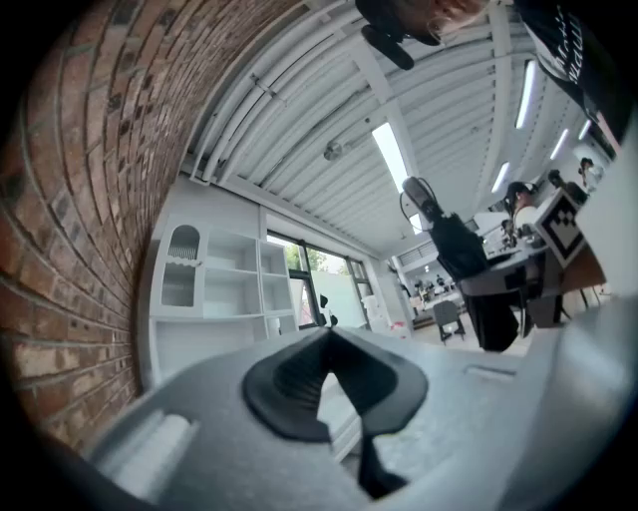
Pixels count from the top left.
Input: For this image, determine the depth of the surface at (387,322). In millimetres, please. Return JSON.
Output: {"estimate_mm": 2752}
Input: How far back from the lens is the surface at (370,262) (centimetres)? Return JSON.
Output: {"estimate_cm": 438.1}
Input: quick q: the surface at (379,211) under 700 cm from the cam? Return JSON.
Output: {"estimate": true}
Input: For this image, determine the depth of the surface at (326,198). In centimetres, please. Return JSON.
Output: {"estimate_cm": 230.9}
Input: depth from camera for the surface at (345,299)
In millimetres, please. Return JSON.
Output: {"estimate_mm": 3085}
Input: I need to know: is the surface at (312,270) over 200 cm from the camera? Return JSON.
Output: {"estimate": true}
